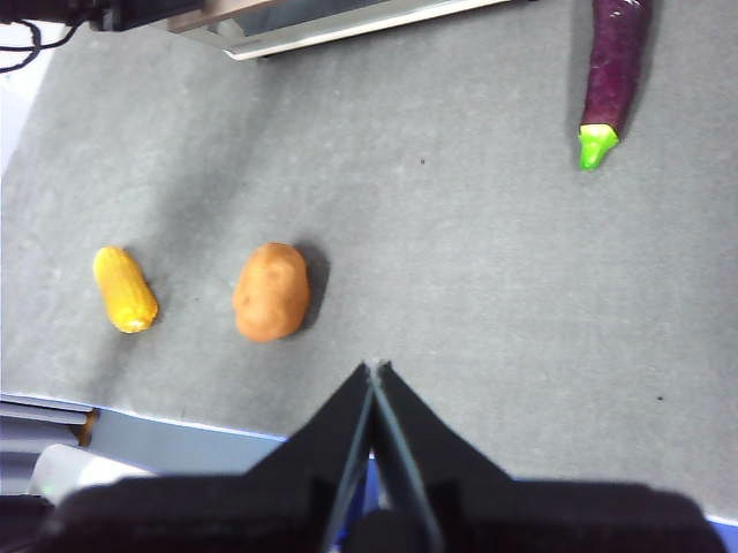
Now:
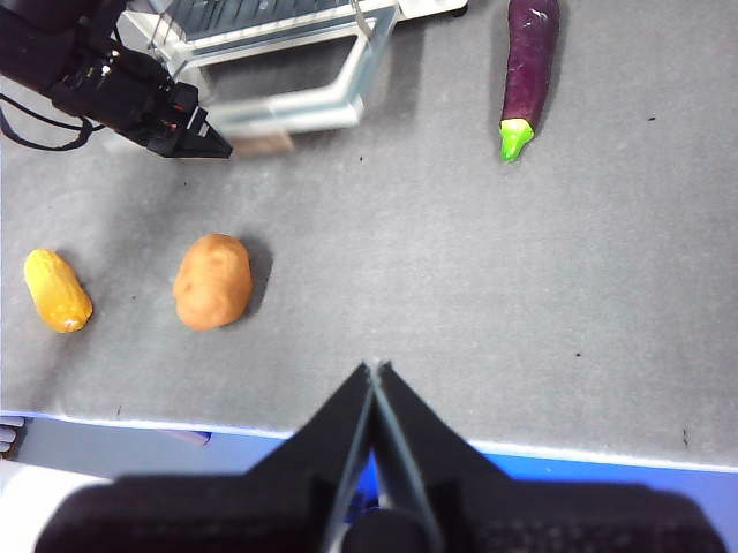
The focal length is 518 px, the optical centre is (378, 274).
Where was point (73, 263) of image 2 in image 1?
[139, 260]
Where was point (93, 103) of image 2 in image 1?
moved
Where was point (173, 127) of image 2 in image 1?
moved
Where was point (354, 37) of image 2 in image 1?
[418, 24]
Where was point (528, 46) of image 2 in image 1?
[616, 39]
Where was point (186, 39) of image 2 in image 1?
[243, 32]
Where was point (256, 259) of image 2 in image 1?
[313, 268]
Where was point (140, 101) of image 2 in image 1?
moved
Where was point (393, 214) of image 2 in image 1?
[456, 226]
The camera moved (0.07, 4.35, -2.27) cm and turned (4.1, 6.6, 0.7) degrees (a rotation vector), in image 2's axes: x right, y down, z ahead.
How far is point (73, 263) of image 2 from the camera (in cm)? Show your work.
Match in image 1: (139, 260)
Lens distortion: small
With the camera's turn undone = (139, 260) rotated by (-4.1, -6.6, -0.7) degrees = (62, 301)
Disparity in y = 301 - 263 = 38 px
Pixels from centre = 301 - 274 = 27 px
Depth = (focal length × move down - pixels from centre × move ahead) / disparity = (518 × 4.35 - 27 × (-2.27)) / 38 = (2253.3 - (-61.29)) / 38 = 2314.59 / 38 = 60.9 cm
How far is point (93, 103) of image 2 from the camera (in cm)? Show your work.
Match in image 1: it moved, so can't triangulate
Depth by eye ≈ 39.3 cm
